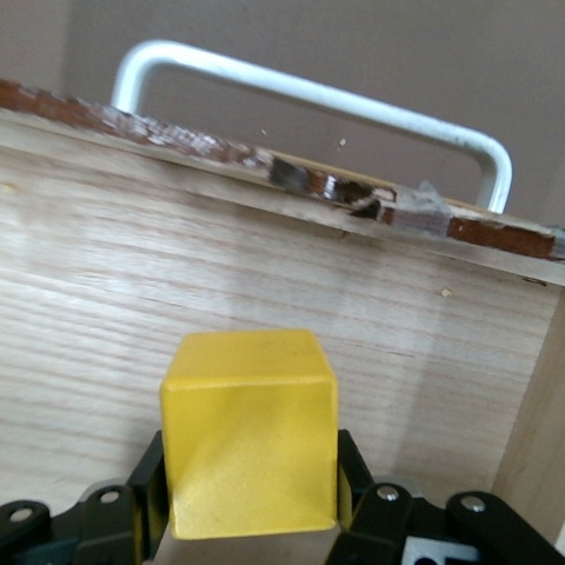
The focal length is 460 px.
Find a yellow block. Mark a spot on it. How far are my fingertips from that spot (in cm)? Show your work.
Where the fingertips would meet: at (254, 450), depth: about 16.4 cm
Yellow block: at (247, 447), depth: about 12.3 cm
Ahead = object depth - fingertip depth = 12.3 - 16.4 = -4.1 cm
Right of the fingertips: about 0.1 cm
Down from the fingertips: about -1.5 cm
Distance = sqrt(ahead^2 + right^2 + down^2) = sqrt((-4.1)^2 + 0.1^2 + (-1.5)^2) = 4.4 cm
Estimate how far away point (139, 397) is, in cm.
22.4
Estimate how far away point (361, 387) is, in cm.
23.7
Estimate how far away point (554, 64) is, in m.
0.31
